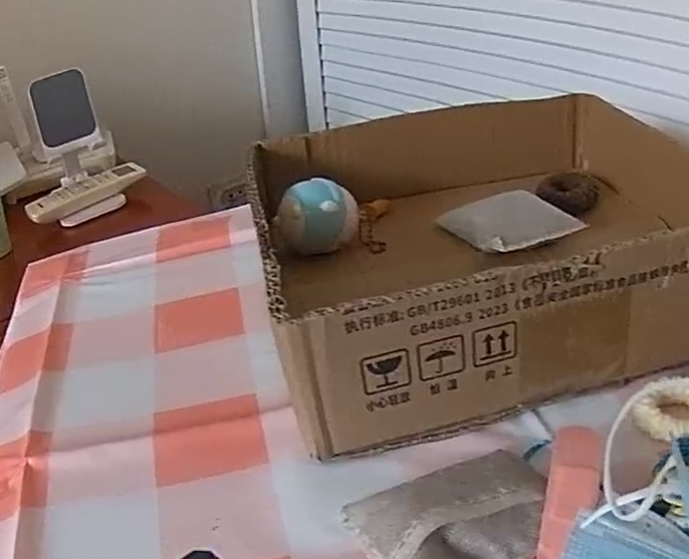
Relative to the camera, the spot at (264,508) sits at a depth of 31 cm.
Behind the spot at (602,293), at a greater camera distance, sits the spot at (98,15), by 65 cm.
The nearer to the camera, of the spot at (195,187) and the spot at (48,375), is the spot at (48,375).
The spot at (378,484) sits 32 cm from the camera.
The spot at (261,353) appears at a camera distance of 42 cm.
